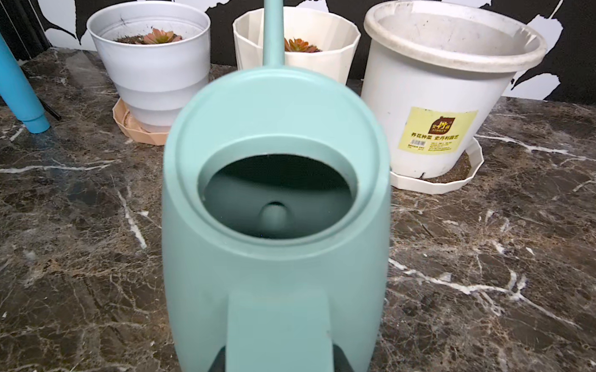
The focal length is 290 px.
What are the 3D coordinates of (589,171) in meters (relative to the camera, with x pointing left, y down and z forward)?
(-0.381, -0.018, 0.406)

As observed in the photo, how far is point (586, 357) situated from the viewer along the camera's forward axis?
235mm

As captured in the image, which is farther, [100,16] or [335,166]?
[100,16]

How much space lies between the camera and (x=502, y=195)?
35.5 centimetres

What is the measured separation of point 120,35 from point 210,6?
21.6 centimetres

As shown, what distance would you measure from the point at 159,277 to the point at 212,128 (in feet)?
0.620

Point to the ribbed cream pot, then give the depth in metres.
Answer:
(322, 63), 0.280 metres

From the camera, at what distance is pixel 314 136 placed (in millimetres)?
108

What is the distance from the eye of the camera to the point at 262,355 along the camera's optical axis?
0.069 metres

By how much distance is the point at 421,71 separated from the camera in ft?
0.885

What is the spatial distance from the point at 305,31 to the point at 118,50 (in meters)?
0.222

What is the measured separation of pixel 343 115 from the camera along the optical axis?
0.108 m

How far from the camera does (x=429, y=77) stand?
0.886 ft

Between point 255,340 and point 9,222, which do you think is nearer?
point 255,340

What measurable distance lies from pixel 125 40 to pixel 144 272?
10.34 inches

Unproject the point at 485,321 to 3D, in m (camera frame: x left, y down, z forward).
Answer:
(-0.153, 0.105, 0.245)

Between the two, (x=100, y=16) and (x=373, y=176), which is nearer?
(x=373, y=176)

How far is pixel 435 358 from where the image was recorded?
0.220 m

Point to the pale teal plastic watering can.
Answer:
(271, 248)
